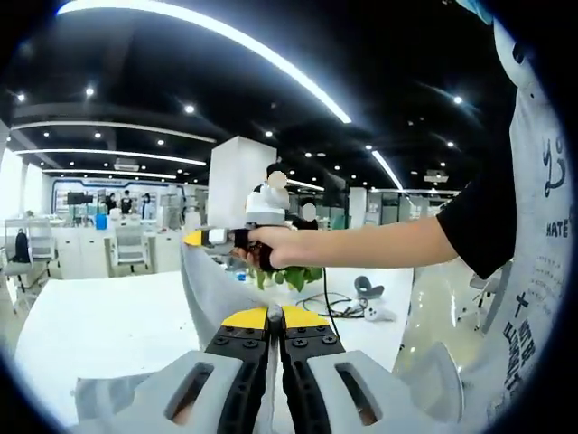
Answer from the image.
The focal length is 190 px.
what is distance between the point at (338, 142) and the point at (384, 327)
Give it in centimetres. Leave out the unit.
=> 402.6
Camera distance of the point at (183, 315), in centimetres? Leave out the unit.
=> 58.5
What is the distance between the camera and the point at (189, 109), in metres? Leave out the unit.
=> 2.672
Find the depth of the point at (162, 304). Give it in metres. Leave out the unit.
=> 0.621
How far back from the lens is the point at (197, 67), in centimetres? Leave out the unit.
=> 176.6
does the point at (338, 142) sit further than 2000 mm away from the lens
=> yes
